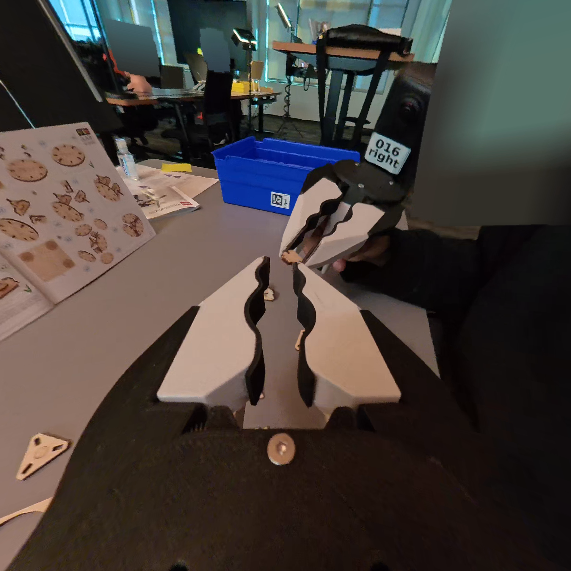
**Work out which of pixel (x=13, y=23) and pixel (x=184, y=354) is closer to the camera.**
pixel (x=184, y=354)

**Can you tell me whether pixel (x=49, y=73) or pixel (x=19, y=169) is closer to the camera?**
pixel (x=19, y=169)

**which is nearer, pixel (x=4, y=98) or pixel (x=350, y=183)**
pixel (x=350, y=183)

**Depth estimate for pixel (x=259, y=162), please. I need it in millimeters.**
approx. 451 mm

